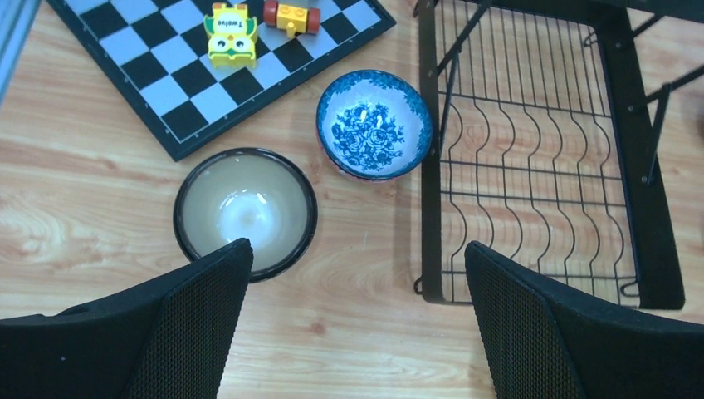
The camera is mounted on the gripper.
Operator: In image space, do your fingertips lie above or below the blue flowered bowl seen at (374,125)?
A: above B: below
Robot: B
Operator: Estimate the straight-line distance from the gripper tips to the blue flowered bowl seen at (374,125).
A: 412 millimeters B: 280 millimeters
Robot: B
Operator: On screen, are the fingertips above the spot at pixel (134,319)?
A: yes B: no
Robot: A
